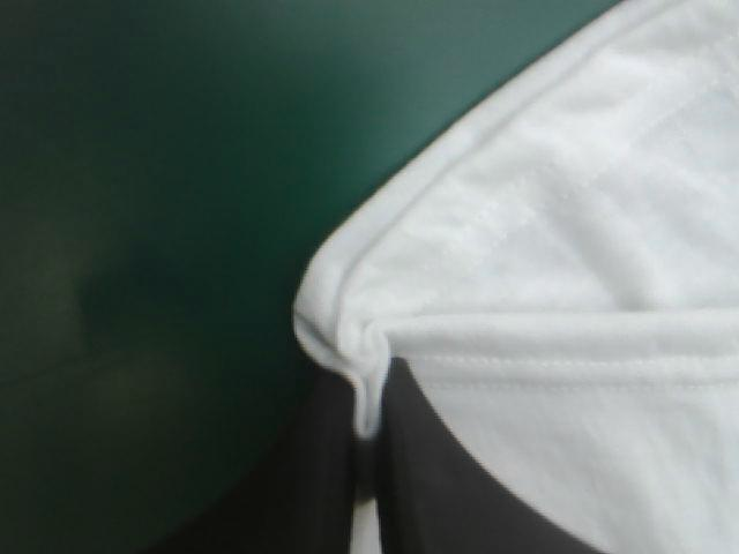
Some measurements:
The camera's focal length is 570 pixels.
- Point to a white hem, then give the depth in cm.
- (x=345, y=347), 11 cm
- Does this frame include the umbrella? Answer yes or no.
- no
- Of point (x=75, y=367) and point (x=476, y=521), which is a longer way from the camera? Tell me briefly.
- That would be point (x=75, y=367).
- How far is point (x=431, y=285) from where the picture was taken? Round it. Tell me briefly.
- It's roughly 12 cm from the lens.
